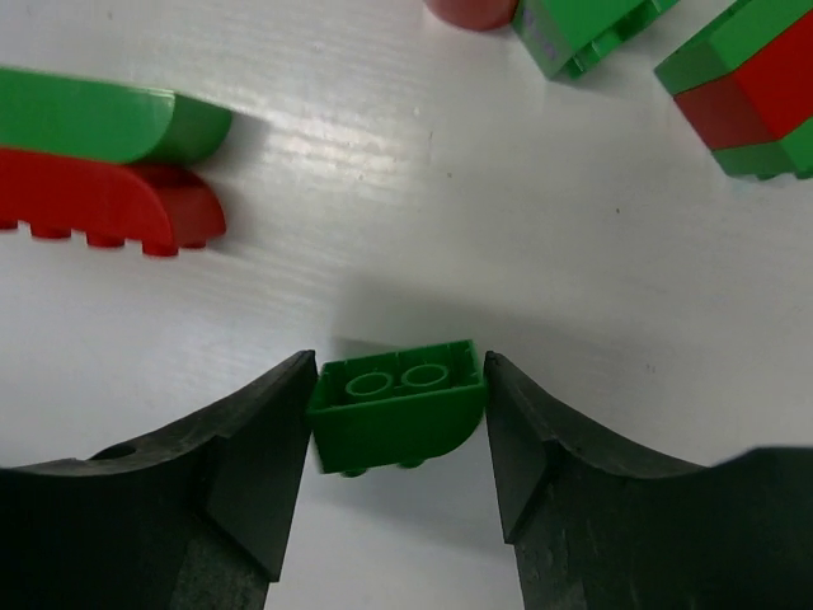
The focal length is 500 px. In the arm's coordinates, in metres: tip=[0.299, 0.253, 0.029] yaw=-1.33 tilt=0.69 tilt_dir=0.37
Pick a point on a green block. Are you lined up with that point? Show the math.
Green block: at (396, 407)
Spot straight below the gripper: (398, 365)
Offset right in the image ≈ 0.003 m
Offset up in the image ≈ -0.003 m
Image right, in the arm's axes = (cos(yaw), sin(yaw)) = (cos(-1.33), sin(-1.33)) = (0.238, -0.971)
Image up, in the arm's axes = (-sin(yaw), cos(yaw)) = (0.971, 0.238)
Move = offset right × image right + offset up × image up = 0.003 × (0.238, -0.971) + (-0.003) × (0.971, 0.238) = (-0.002, -0.004) m
Goal = tip + move = (0.299, 0.253) + (-0.002, -0.004) = (0.297, 0.249) m
Length of the move = √((-0.002)² + (-0.004)²) = 0.004 m
Lined up (within 0.02 m)? 0.004 < 0.02, so yes
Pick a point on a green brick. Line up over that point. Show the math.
Green brick: at (750, 24)
Spot straight below the gripper: (398, 365)
Offset right in the image ≈ 0.081 m
Offset up in the image ≈ 0.086 m
Image right, in the arm's axes = (cos(yaw), sin(yaw)) = (cos(-1.33), sin(-1.33)) = (0.238, -0.971)
Image up, in the arm's axes = (-sin(yaw), cos(yaw)) = (0.971, 0.238)
Move = offset right × image right + offset up × image up = 0.081 × (0.238, -0.971) + 0.086 × (0.971, 0.238) = (0.103, -0.058) m
Goal = tip + move = (0.299, 0.253) + (0.103, -0.058) = (0.402, 0.195) m
Length of the move = √(0.103² + (-0.058)²) = 0.118 m
Lined up before moving (within 0.02 m)? 0.118 ≥ 0.02, so no
